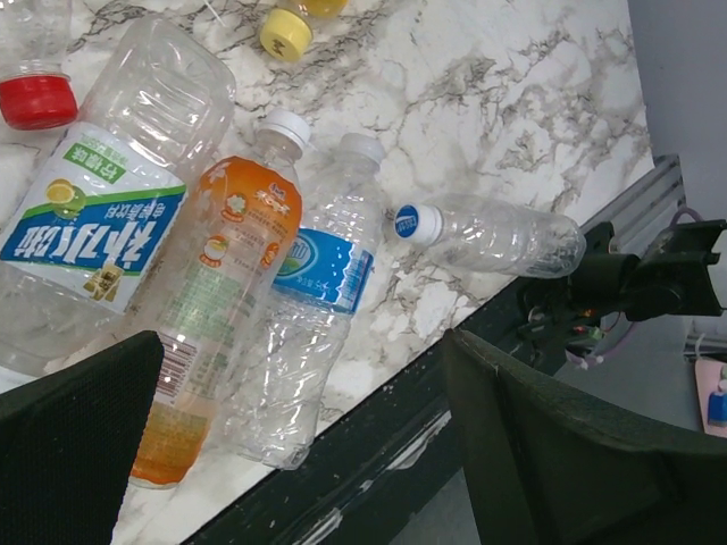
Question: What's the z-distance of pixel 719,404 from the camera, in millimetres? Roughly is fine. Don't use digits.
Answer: Eight hundred forty-eight millimetres.

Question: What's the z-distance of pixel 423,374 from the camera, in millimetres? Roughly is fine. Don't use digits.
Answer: Four hundred thirty-nine millimetres.

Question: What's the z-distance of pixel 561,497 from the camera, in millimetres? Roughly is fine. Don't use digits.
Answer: Eighty-one millimetres.

